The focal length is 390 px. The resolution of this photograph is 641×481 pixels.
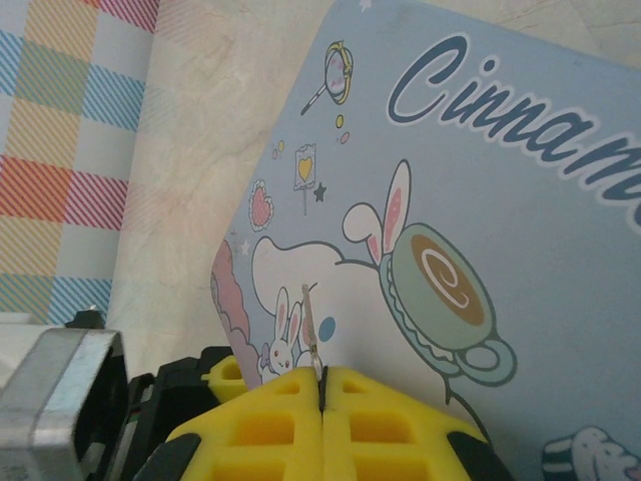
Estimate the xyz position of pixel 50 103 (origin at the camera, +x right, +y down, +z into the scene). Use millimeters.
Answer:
(-413, -215, 607)

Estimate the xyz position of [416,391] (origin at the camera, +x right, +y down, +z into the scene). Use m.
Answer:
(0.032, 0.047, 0.125)

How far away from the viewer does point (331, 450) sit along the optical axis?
0.060m

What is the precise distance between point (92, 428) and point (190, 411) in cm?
6.9

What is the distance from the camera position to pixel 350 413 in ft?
0.232

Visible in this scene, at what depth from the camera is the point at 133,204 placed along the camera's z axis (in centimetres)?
58.9

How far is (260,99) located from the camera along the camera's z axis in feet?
1.035

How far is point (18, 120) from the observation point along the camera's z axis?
0.584 metres

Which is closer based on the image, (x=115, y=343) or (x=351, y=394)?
(x=351, y=394)

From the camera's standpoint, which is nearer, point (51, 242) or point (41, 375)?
point (41, 375)

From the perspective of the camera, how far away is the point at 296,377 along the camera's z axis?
8.5 centimetres

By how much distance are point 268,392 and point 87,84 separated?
28.43 inches

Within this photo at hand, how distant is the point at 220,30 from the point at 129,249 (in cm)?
33.3

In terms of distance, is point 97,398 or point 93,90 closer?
point 97,398

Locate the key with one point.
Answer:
(311, 336)

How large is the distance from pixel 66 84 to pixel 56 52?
0.154ft

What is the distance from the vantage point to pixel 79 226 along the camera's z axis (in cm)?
64.7

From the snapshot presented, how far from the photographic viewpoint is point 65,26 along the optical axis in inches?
23.97
